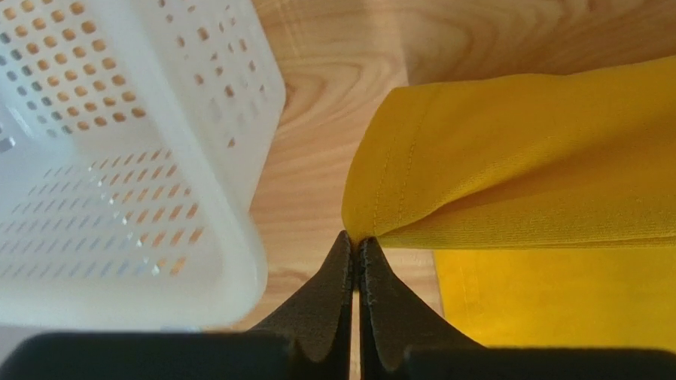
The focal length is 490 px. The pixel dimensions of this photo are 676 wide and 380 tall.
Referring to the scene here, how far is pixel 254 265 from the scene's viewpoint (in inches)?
5.73

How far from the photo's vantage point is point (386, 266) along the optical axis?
113 millimetres

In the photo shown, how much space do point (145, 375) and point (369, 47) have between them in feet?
0.618

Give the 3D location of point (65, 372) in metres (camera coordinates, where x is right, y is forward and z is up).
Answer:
(-0.018, 0.033, -0.012)

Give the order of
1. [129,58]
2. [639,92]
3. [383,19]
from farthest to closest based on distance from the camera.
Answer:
[383,19], [639,92], [129,58]

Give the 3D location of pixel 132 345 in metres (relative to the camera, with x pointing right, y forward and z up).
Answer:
(-0.014, 0.034, -0.011)

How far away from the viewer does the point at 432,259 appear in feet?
0.839

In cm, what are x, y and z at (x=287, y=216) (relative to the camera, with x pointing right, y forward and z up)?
(-2.8, 27.7, -1.5)

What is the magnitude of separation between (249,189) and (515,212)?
9.2 centimetres

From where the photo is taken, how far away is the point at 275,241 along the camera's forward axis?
0.291m

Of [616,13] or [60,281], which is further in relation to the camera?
[60,281]

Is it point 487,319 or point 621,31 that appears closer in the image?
point 621,31

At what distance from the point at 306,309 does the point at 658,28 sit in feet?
0.522

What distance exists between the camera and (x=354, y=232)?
0.140 meters

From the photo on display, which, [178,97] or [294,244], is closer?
[178,97]

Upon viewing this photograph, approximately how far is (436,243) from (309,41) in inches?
4.31

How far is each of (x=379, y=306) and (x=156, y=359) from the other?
0.060 metres

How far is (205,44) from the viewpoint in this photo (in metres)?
0.159

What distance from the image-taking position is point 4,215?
0.284m

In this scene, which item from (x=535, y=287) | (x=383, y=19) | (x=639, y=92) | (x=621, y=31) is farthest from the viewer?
(x=535, y=287)

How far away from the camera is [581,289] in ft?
0.678

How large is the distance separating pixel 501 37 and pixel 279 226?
0.159 metres

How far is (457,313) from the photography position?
0.252 m
